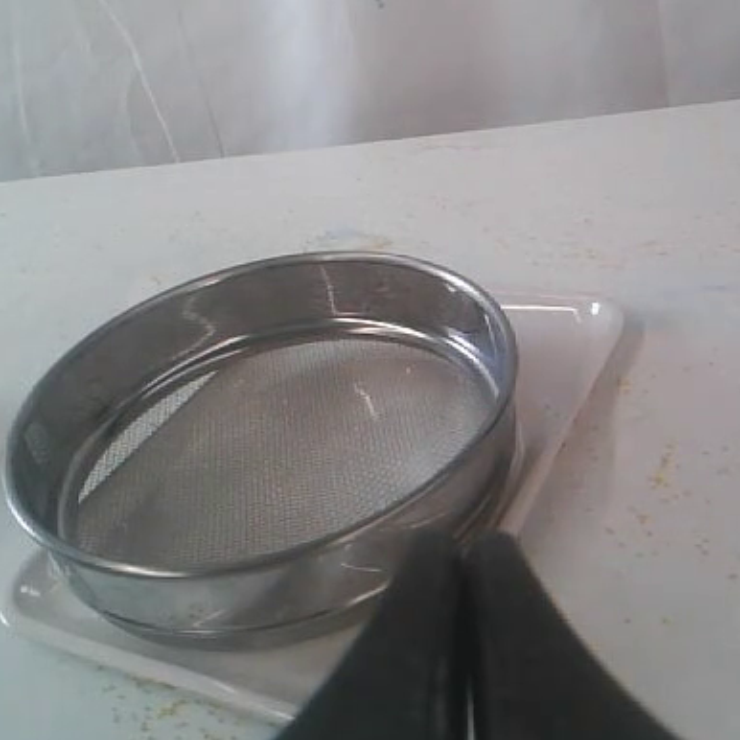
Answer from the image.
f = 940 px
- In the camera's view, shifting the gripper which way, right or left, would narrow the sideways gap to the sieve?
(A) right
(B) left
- B
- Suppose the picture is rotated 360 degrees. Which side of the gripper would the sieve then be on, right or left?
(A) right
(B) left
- B
